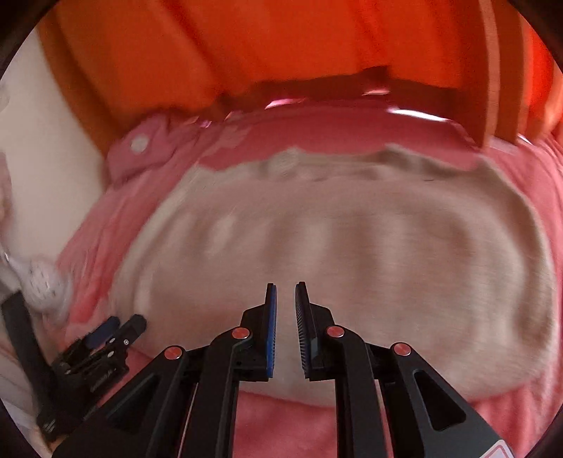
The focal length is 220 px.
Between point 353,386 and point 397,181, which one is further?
point 397,181

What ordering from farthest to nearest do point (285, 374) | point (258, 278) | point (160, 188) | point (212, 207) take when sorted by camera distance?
point (160, 188) → point (212, 207) → point (258, 278) → point (285, 374)

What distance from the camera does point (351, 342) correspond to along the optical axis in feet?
0.229

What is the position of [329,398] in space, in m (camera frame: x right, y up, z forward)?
(0.030, -0.114, 0.119)

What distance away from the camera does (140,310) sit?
7.69 inches

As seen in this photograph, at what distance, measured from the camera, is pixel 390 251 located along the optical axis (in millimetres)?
174

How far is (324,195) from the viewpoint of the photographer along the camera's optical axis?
0.785 ft

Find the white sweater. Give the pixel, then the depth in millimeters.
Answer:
(334,254), 187 millimeters

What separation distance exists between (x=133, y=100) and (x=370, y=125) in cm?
53.3

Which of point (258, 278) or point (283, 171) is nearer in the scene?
point (258, 278)

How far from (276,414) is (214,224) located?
8.20 inches

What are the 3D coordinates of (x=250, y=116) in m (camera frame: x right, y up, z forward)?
(-0.080, 0.263, 0.424)

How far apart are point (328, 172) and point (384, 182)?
7.1cm

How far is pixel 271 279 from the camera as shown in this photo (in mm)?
187

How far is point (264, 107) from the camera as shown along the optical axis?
16.72 inches

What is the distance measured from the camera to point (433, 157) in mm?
248

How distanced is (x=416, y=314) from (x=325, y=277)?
0.269 ft

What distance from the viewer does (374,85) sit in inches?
13.43
